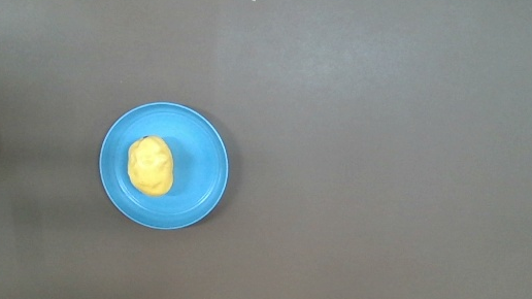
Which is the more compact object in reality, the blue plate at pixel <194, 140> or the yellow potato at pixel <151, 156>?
yellow potato
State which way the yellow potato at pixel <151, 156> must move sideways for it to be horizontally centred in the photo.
right
